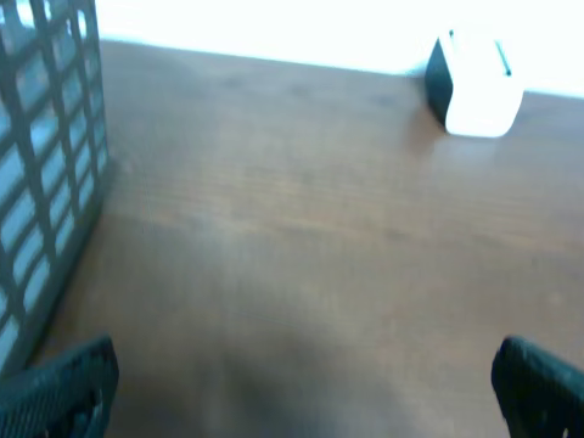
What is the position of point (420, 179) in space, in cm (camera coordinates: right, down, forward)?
(12.8, -3.9, 39.1)

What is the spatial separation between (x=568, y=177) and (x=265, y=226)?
357 mm

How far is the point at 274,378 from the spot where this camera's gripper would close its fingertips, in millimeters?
145

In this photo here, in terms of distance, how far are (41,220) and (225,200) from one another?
0.505 ft

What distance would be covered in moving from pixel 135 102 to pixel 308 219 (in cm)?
23.7

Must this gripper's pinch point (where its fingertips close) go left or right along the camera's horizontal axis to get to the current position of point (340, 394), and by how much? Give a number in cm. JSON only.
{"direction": "right", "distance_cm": 2.6}

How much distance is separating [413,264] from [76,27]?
266mm

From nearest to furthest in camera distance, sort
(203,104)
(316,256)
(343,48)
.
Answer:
(316,256) → (203,104) → (343,48)

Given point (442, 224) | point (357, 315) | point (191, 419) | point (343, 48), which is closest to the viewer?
point (191, 419)

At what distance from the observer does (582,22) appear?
556 mm

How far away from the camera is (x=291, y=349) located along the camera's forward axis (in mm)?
242

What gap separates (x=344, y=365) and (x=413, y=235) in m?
0.137

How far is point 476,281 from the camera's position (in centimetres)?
30.3

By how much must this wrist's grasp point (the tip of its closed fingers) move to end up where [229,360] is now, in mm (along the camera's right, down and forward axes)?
(-38, 49, 136)

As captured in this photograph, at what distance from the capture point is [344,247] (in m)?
0.310

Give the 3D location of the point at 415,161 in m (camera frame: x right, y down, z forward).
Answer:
(0.130, -0.061, 0.414)

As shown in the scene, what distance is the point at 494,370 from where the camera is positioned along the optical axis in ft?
0.299

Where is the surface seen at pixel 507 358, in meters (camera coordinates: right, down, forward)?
(0.047, 0.030, 0.084)

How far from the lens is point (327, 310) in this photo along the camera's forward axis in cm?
26.6

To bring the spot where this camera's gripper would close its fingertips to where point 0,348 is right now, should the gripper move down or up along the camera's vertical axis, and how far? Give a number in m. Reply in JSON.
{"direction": "down", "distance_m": 0.022}

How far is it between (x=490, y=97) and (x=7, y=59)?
462 millimetres

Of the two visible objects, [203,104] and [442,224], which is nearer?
[442,224]

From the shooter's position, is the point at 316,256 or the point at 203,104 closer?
the point at 316,256

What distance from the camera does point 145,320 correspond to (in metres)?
0.242

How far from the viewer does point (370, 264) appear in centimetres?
30.1

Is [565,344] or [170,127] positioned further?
[170,127]

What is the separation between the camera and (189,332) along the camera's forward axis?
240 mm
